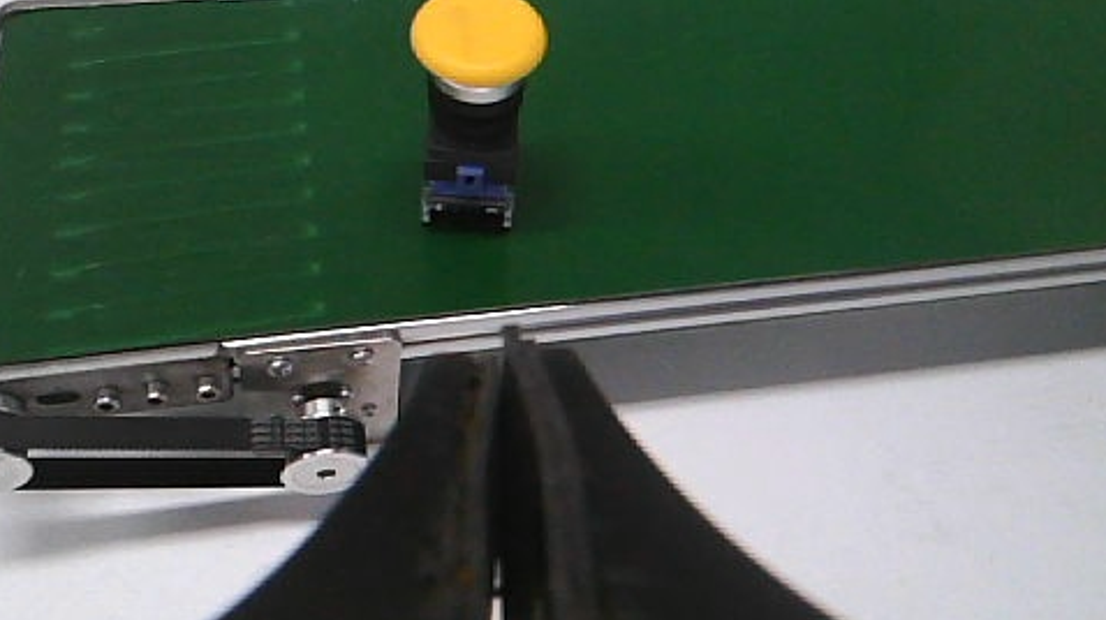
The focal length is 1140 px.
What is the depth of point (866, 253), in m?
0.374
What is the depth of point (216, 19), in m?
0.424
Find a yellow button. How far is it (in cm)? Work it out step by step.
Position in the image: (480, 38)
Opposite edges: (413, 37), (547, 37)
Size in pixels = 547 - 413 = 134 px
True size: about 3.8 cm
Depth = focal length * true size / size in pixels = 1140 * 3.8 / 134 = 32.3 cm
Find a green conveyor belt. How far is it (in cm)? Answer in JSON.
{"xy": [202, 172], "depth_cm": 37.9}
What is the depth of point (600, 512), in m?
0.080
